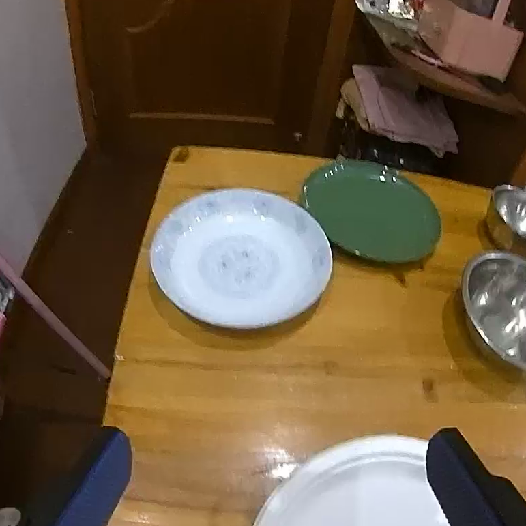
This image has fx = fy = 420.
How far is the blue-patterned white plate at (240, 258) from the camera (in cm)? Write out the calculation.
Actual span ≈ 18.2 cm
Edge pixels: (149, 259), (333, 259)
Apparent span = 333 - 149 = 184 px
Distance from the camera = focal length * actual span / apparent span = 420 * 18.2 / 184 = 41.5 cm
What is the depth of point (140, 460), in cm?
31.8
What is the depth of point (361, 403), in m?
0.37
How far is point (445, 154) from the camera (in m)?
1.09
